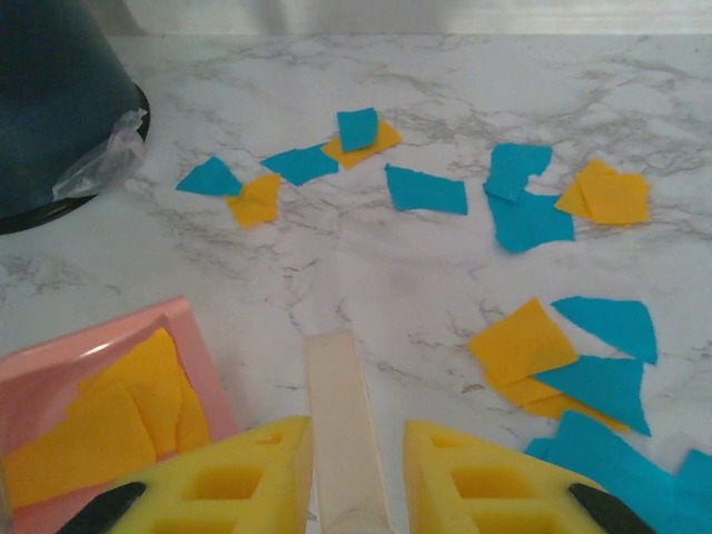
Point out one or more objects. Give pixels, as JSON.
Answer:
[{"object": "brush", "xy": [337, 389]}]

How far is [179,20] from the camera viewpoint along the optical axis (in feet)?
1.695

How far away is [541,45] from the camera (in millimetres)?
456

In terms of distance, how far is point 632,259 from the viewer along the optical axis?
31.7 cm

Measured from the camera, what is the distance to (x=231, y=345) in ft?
1.023

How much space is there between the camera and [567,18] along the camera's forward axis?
1.469 ft

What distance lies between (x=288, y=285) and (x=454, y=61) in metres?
0.302

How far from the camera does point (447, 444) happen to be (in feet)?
0.257

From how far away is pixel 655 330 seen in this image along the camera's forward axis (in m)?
0.288

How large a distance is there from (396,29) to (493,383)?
401 mm

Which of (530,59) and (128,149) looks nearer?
(128,149)

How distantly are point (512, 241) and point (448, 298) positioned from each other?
0.070 metres

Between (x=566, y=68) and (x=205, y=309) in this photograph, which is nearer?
(x=205, y=309)

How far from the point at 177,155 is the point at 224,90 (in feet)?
0.324

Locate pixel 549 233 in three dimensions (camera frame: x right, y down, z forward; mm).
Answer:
(149, -29, 335)

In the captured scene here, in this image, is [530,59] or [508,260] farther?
[530,59]

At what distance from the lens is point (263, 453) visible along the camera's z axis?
0.073 meters

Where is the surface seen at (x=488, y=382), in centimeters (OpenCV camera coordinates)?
(8.6, 7.2, 28.0)
